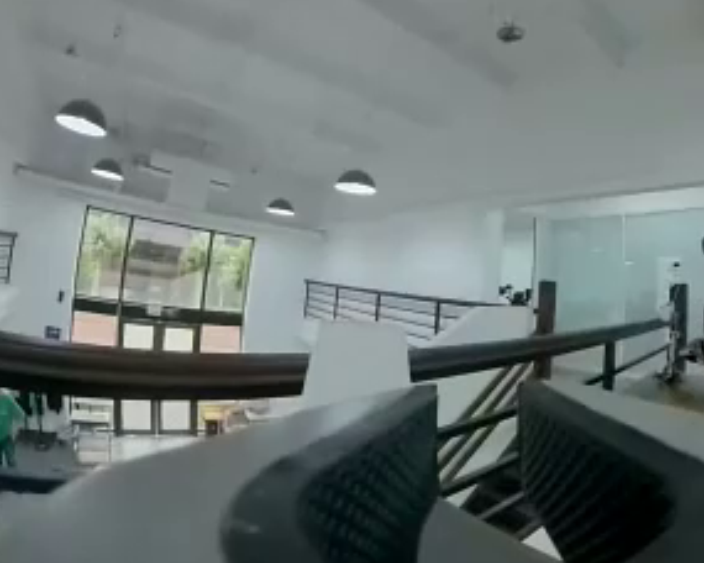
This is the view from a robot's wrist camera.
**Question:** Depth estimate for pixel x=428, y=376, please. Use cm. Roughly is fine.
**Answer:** Maybe 94 cm.

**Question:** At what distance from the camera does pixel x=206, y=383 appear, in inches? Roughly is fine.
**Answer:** Looks like 27 in.

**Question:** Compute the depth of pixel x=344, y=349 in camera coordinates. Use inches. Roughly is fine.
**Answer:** It's about 18 in away.

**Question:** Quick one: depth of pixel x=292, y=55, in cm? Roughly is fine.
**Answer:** I'd estimate 411 cm.

